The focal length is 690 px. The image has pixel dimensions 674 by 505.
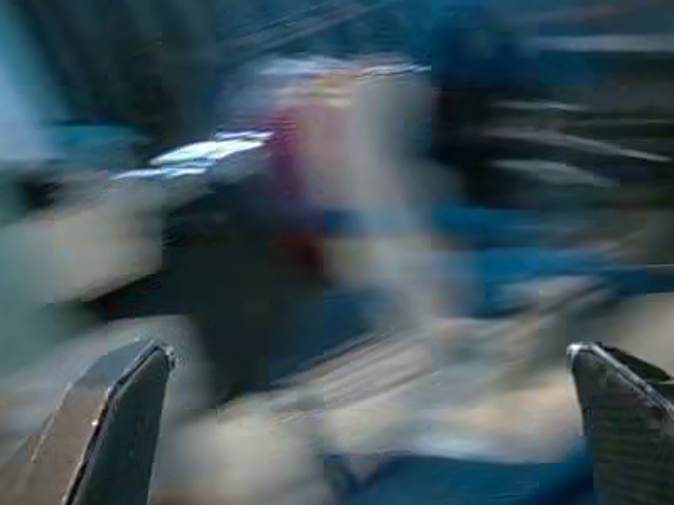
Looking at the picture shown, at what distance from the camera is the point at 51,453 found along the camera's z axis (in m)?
0.08

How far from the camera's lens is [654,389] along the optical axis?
0.09m

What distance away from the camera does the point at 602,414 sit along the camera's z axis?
0.330 ft

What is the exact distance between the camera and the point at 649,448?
81 mm
